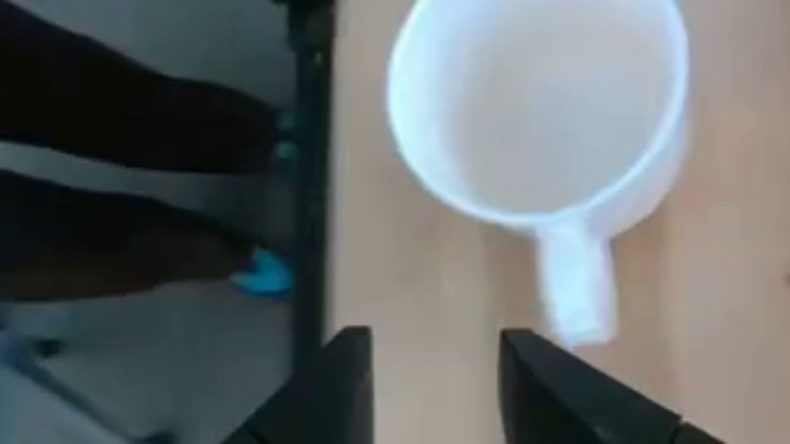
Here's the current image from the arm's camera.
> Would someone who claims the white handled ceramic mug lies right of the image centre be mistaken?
No
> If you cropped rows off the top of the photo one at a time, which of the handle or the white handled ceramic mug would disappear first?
The white handled ceramic mug
